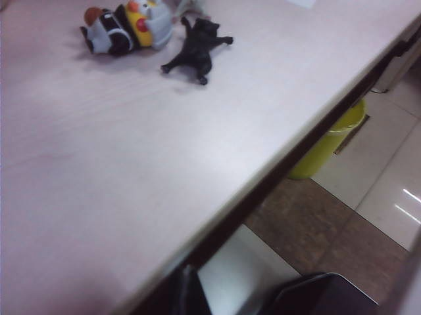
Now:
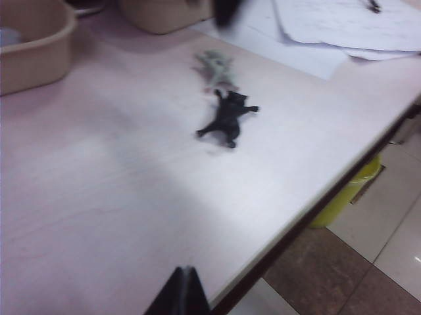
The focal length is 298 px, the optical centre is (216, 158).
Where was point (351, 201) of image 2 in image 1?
[335, 152]
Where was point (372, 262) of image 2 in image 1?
[354, 209]
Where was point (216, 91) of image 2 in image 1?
[182, 19]
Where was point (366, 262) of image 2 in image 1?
[349, 210]
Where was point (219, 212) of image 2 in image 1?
[188, 154]
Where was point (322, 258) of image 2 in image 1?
[306, 208]
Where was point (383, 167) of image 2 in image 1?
[367, 117]
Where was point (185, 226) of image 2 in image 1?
[149, 170]
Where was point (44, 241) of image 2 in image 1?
out of view
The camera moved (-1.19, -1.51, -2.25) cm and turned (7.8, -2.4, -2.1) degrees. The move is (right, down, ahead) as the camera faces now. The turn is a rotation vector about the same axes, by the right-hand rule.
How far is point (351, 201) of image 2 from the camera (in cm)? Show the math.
Same point in image 1: (335, 152)
Lens distortion: small
Corrected for the turn = (335, 152) rotated by (-7.8, 2.4, 2.1) degrees = (350, 198)
Disparity in y = 198 - 201 = -3 px, too small to triangulate
Depth by eye ~ 112.5 cm
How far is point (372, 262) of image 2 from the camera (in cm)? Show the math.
Same point in image 1: (354, 209)
Lens distortion: small
Corrected for the turn = (354, 209) rotated by (-7.8, 2.4, 2.1) degrees = (372, 259)
Disparity in y = 259 - 262 = -3 px, too small to triangulate
Depth by eye ~ 97.6 cm
